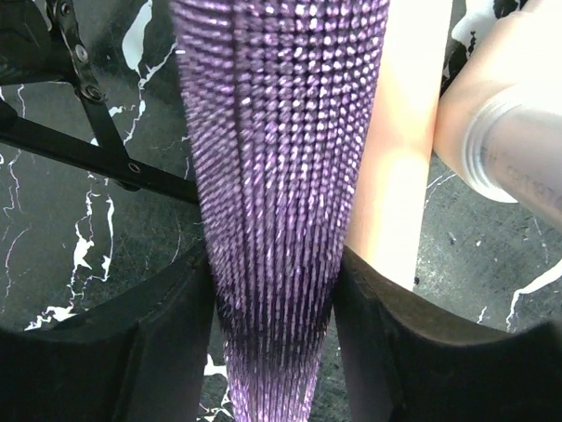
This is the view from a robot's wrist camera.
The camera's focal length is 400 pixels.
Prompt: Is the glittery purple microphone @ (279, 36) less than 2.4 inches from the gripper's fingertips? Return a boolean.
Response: False

